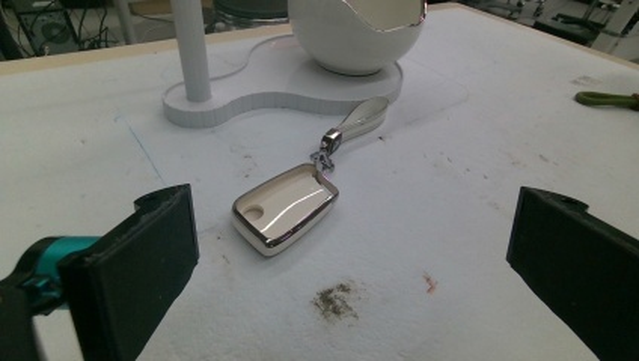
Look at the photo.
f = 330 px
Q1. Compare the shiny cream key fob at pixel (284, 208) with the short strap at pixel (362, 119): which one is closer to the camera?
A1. The shiny cream key fob, by the look of it.

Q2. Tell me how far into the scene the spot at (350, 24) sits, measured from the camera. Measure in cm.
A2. About 27.9 centimeters from the camera.

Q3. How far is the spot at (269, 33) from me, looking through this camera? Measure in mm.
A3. Depth: 476 millimeters.

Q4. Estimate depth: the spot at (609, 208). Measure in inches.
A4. I'd estimate 9.8 inches.

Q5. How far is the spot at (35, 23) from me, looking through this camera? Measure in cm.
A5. 122.1 centimeters from the camera.

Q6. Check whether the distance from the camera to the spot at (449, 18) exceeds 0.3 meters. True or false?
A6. True

